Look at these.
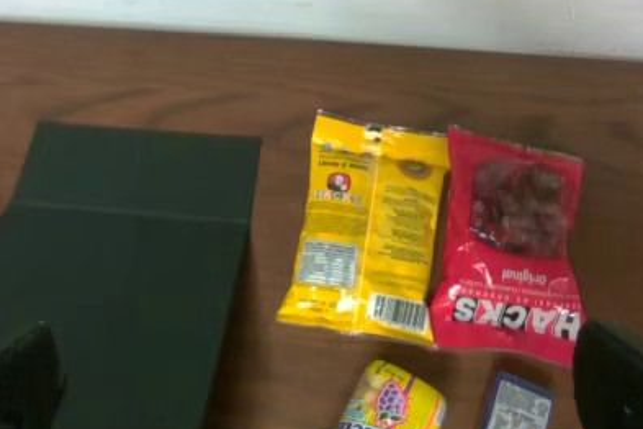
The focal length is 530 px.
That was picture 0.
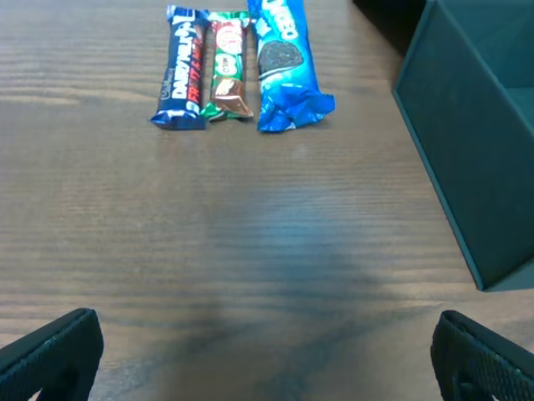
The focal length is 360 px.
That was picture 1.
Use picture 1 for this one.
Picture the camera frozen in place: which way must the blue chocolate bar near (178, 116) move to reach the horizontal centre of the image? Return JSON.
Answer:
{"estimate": "right"}
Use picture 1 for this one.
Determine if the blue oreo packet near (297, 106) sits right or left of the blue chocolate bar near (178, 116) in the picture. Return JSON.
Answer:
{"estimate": "right"}
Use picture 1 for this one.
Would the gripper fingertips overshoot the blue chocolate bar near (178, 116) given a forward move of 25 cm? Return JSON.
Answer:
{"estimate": true}
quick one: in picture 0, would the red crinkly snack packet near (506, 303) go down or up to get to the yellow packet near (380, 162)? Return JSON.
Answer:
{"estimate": "up"}
